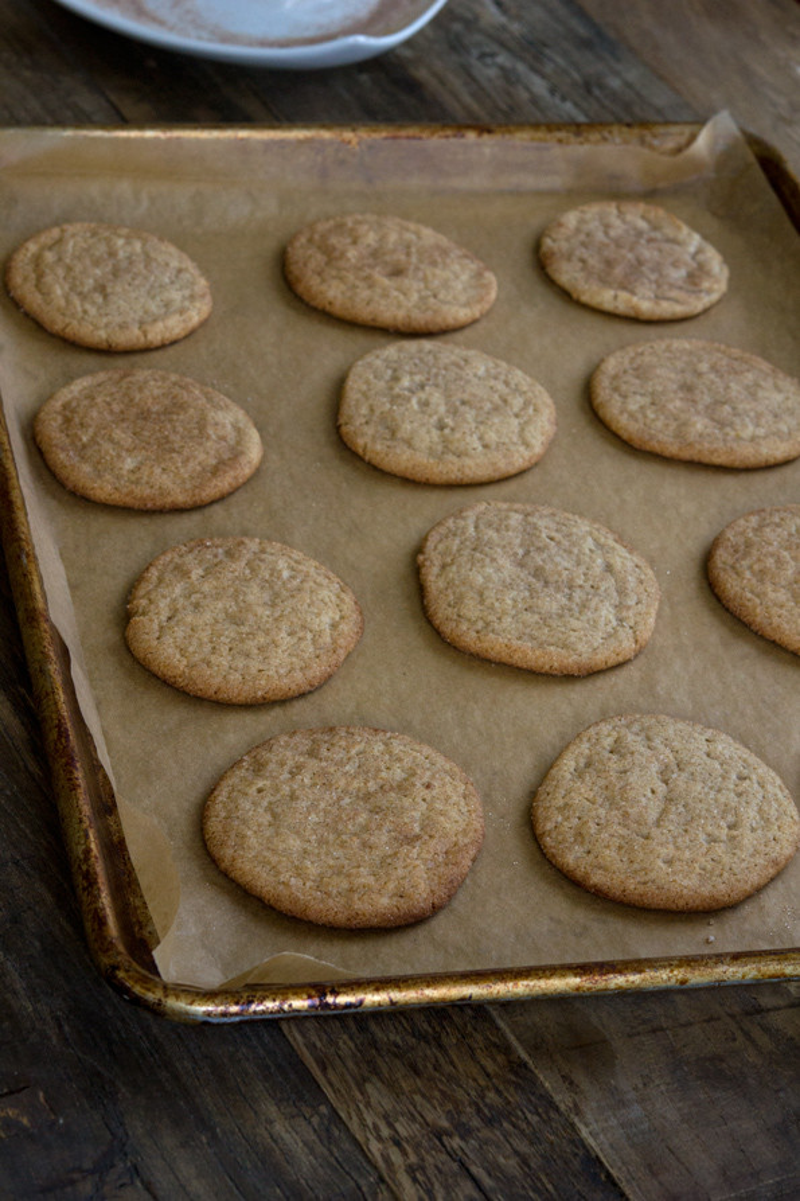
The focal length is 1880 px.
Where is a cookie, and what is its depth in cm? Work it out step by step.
Position in the image: (346, 826)
Edges: (203, 815), (483, 834)
Span in the image = sqrt((483 - 203)^2 + (834 - 815)^2) = 281 px
Real span: about 8.3 cm
Distance from the camera = focal length * real span / span in the image = 1880 * 8.3 / 281 = 55.5 cm
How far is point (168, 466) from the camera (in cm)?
64.7
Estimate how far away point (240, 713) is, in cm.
59.0
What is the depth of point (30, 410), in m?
0.663
